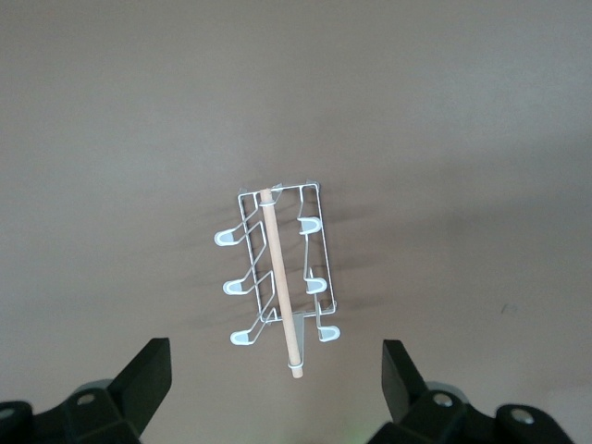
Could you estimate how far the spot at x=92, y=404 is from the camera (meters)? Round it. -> 0.10 m.
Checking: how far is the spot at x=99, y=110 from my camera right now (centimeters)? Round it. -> 58 cm.
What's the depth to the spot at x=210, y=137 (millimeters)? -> 586 mm.
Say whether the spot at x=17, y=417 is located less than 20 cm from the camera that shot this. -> Yes.
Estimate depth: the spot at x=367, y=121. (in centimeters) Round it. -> 58 cm.
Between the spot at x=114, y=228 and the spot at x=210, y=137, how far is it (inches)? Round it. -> 9 in.
